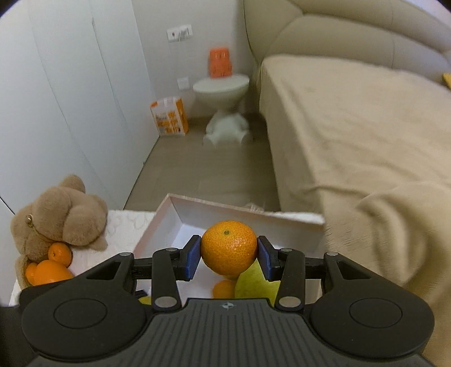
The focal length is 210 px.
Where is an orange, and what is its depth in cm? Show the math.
Position in the image: (229, 246)
Opposite edges: (210, 227), (248, 268)
Apparent span = √((248 - 210)² + (268 - 227)²) = 56 px
Actual span ≈ 3.3 cm
Distance from the camera = focal length × actual span / apparent span = 210 × 3.3 / 56 = 12.4 cm
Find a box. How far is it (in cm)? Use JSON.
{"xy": [157, 223], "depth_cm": 24.6}
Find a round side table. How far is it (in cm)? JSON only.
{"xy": [221, 87], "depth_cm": 110.3}
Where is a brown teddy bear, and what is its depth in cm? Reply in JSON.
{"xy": [59, 214], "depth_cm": 23.0}
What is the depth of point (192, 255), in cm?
10.6
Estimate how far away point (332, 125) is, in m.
0.406
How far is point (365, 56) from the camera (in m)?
0.867
